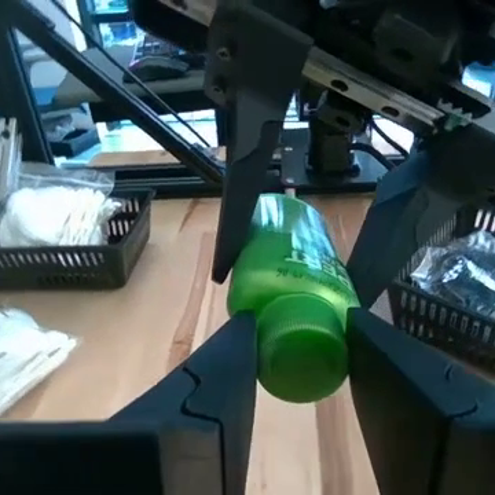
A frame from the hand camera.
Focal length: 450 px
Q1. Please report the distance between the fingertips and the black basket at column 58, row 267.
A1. Approximately 328 millimeters

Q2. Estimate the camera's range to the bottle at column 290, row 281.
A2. Approximately 114 millimeters

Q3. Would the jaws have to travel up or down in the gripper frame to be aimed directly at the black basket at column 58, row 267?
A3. Down

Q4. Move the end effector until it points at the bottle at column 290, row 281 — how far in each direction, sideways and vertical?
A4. Left: 4 millimeters, then up: 8 millimeters

